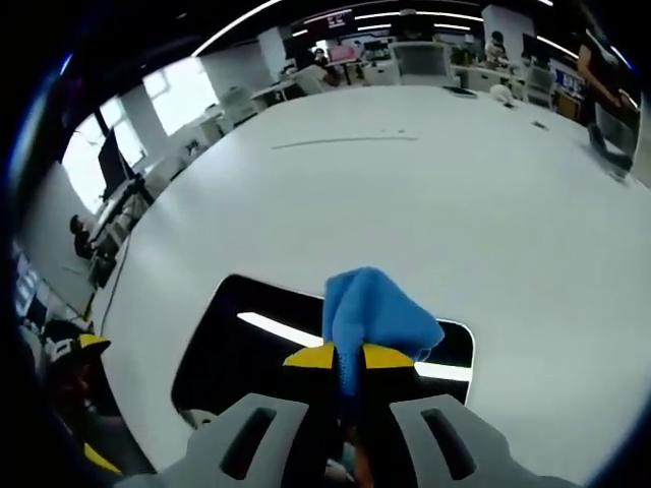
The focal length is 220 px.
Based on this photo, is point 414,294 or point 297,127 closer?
point 414,294

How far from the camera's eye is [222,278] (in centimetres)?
20.8

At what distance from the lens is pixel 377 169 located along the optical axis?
266mm

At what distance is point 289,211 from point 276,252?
2.39 inches

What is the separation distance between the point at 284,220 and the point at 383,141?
212mm

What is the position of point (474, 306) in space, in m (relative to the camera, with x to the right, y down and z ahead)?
(0.100, 0.042, 0.132)

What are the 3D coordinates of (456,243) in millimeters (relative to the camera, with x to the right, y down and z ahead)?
(103, -5, 169)

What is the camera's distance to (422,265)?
16.5 centimetres

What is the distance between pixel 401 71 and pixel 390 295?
1.85 metres

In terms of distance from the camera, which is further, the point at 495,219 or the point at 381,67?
the point at 381,67

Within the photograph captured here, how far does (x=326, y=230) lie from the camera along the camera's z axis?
0.706ft

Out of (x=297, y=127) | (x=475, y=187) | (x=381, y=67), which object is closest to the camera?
(x=475, y=187)

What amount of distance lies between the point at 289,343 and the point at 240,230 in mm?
169

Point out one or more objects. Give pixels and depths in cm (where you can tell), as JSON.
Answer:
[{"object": "blue cloth", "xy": [374, 313], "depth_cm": 11.3}, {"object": "mirror", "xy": [244, 336]}]

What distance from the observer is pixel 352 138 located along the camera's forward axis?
13.80 inches

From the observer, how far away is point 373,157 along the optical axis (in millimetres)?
290

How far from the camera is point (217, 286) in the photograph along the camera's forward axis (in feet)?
0.67

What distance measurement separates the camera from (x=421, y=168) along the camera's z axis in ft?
0.82
